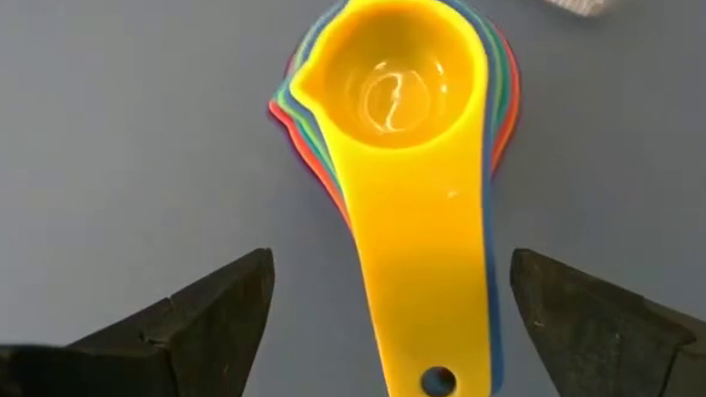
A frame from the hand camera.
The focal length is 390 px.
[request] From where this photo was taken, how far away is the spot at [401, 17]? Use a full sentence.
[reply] The z-distance from the camera to the spot at [401, 17] is 11.8 centimetres.
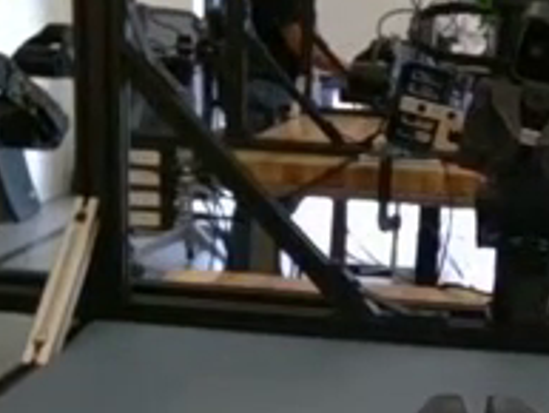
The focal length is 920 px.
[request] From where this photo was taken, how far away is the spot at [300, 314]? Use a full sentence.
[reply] The z-distance from the camera to the spot at [300, 314] is 80.0 centimetres.
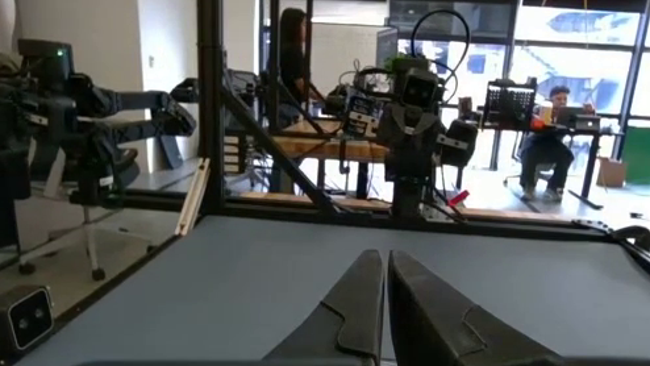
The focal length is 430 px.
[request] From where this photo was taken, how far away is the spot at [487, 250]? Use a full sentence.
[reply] The z-distance from the camera to the spot at [487, 250] is 67.6 centimetres.
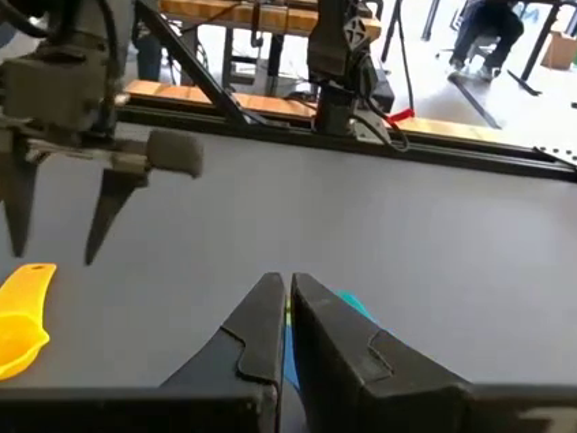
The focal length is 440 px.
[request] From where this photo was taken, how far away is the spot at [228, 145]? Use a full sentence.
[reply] The z-distance from the camera to the spot at [228, 145] is 63.4 centimetres.
